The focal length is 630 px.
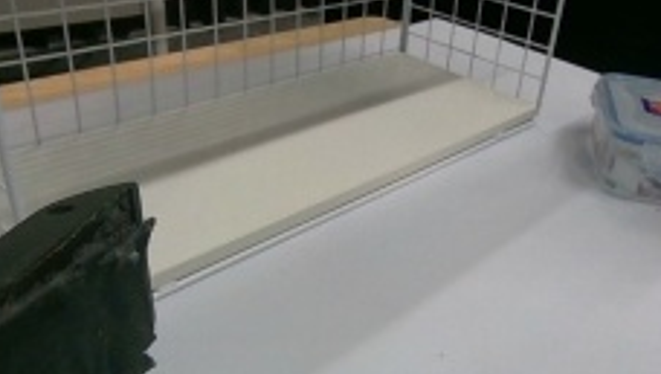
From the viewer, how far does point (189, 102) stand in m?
0.468

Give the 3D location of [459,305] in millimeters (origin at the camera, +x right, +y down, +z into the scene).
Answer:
(66, 60, 312)

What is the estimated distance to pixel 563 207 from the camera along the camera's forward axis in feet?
1.314

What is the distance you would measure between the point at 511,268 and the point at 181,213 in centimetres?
18.2

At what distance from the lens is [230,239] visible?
328 millimetres

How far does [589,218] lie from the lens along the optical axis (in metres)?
0.388

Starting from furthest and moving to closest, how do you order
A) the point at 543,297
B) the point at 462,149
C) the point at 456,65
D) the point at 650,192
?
the point at 456,65 > the point at 462,149 > the point at 650,192 > the point at 543,297

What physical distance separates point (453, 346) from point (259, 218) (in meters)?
0.125

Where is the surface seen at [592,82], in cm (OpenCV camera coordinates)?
(26.3, -10.5, 60.4)

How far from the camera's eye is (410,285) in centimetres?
32.4

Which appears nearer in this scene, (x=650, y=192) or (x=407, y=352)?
(x=407, y=352)

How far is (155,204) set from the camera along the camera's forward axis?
35.1 centimetres

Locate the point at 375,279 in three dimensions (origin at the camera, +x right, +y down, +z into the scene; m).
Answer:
(0.024, 0.048, 0.327)

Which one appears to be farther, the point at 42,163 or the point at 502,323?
the point at 42,163

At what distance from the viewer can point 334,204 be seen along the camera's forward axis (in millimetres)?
374

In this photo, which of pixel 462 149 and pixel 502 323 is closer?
pixel 502 323

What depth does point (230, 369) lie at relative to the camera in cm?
27.1

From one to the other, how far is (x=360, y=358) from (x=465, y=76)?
0.342 metres

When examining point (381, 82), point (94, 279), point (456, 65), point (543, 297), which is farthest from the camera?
point (456, 65)

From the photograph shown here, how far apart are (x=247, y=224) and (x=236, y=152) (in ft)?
0.261

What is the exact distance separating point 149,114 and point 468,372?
0.934 ft

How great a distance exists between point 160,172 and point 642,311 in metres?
0.280

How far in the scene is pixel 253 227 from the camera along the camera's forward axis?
0.337 meters
